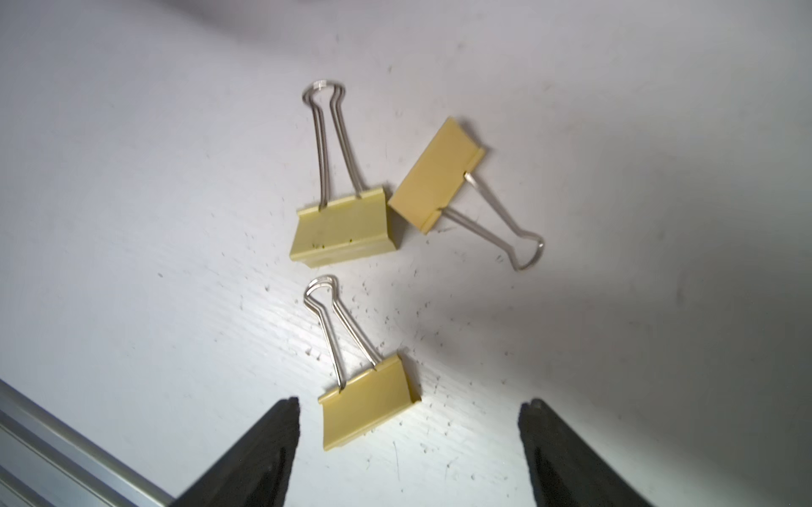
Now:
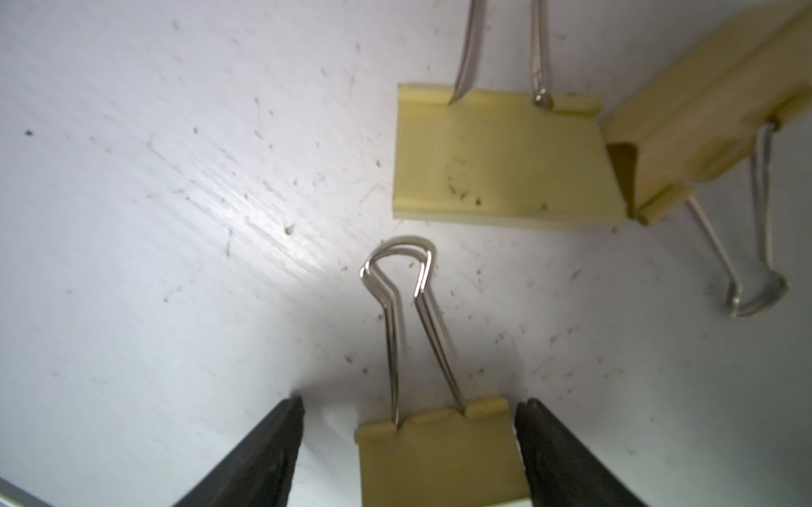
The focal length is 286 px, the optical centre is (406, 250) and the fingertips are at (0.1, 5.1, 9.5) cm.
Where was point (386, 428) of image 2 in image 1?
[334, 392]
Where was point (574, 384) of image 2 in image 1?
[442, 339]
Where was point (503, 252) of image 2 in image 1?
[373, 270]
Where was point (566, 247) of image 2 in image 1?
[405, 258]
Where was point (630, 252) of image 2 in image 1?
[441, 250]
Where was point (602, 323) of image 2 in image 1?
[443, 295]
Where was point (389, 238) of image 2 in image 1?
[313, 279]
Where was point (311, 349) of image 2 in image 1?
[287, 351]
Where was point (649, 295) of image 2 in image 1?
[463, 271]
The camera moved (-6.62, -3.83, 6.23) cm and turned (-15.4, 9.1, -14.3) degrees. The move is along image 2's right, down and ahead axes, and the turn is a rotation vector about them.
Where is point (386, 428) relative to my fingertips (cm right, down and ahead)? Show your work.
Same point in image 1: (334, 392)
Lens distortion: small
Without the rotation = (334, 392) rotated by (15.4, -9.1, 14.3) degrees = (268, 285)
Disparity in y = 285 - 428 = -143 px
Pixels from centre = 285 - 250 = 35 px
Depth = (focal length * move down - pixels from centre * move ahead) / disparity = (286 * (-3.83) - 35 * 6.23) / (-143) = (-1095.38 - 218.05) / (-143) = -1313.43 / (-143) = 9.2 cm
Right of the camera ~ -0.7 cm
Down from the camera ~ 5.4 cm
Offset = (right, down, depth) - fingertips = (-0.7, 5.4, 9.2) - (0.1, 5.1, 9.5) = (-0.8, 0.3, -0.3) cm
Would closing now pinch that exact spot? yes
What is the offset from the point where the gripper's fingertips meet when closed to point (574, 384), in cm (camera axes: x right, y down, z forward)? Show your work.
Same point in image 1: (442, 339)
Lens distortion: small
Without the rotation = (442, 339) rotated by (15.4, -9.1, 14.3) degrees = (383, 260)
Disparity in x = 383 - 574 = -191 px
Pixels from centre = 383 - 406 = -23 px
Depth = (focal length * move right - pixels from centre * move ahead) / disparity = (286 * (-6.62) - (-23) * 6.23) / (-191) = (-1893.32 - (-143.29)) / (-191) = -1750.03 / (-191) = 9.2 cm
Right of the camera ~ 5.4 cm
Down from the camera ~ 4.0 cm
Offset = (right, down, depth) - fingertips = (5.4, 4.0, 9.2) - (0.1, 5.1, 9.5) = (5.3, -1.1, -0.3) cm
Would closing now pinch that exact spot? no
